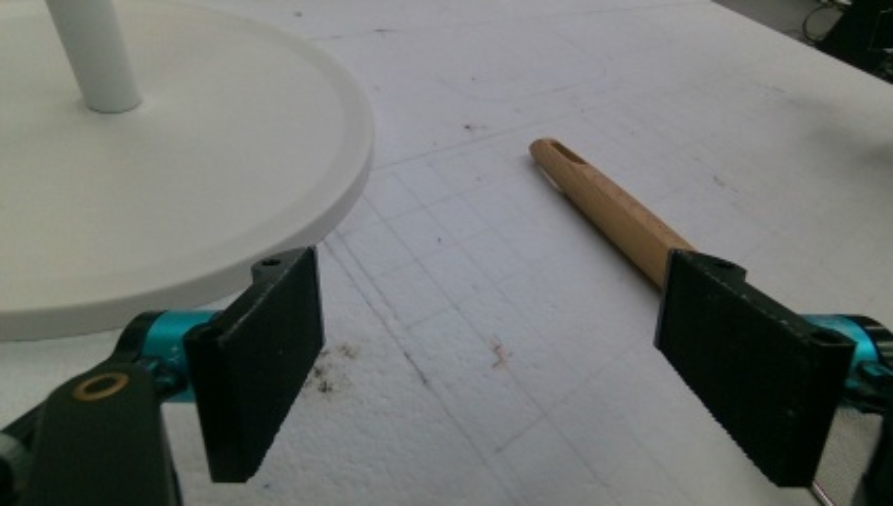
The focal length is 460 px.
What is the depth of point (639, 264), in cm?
19.0
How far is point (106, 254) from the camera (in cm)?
13.8
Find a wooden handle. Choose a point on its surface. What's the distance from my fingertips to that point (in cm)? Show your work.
Where the fingertips would meet: pixel (485, 283), depth ≈ 11.4 cm
Wooden handle: pixel (637, 230), depth ≈ 18.9 cm
Forward = object depth − fingertip depth = 18.9 − 11.4 = 7.5 cm
Right of the fingertips ≈ 6.9 cm
Down from the fingertips ≈ -1.7 cm
Total distance = √(forward² + right² + down²) = √(7.5² + 6.9² + (-1.7)²) = 10.3 cm
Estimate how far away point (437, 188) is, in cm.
20.7
